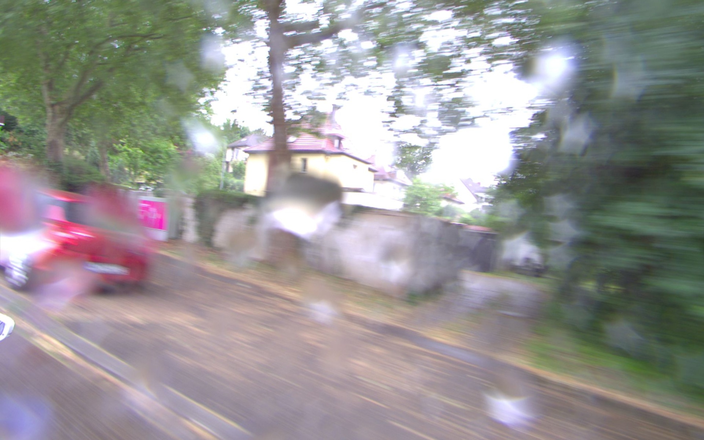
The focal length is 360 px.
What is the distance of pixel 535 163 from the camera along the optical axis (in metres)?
10.5

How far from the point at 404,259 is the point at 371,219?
1426 millimetres

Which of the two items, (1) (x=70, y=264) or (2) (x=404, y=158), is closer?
(1) (x=70, y=264)

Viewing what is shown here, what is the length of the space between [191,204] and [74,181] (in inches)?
354

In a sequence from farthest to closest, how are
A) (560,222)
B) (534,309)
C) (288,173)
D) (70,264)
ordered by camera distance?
(534,309) → (288,173) → (560,222) → (70,264)

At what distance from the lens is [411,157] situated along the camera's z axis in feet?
50.8

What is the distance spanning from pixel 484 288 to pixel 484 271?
619cm

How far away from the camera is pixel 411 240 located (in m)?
9.58

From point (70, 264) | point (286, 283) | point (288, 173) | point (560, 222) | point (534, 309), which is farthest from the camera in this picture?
point (534, 309)

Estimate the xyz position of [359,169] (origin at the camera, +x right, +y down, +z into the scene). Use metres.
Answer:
(0.63, -6.08, 37.75)

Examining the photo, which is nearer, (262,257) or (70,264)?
(70,264)

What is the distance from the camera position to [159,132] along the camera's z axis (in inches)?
1193

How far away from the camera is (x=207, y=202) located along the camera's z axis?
43.1 feet

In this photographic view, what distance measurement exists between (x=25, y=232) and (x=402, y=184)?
1943 inches

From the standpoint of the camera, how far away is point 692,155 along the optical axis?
4.72 meters

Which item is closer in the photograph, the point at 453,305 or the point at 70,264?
the point at 70,264

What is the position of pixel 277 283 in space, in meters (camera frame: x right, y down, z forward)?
(-1.87, 1.25, 8.83)

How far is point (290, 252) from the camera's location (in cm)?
961

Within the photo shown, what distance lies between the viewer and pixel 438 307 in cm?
981

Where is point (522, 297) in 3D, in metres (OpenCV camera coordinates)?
(6.40, 2.46, 13.71)

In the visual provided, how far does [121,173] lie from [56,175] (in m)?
36.0

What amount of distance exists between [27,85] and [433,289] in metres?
25.5

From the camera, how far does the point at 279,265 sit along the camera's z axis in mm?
9489
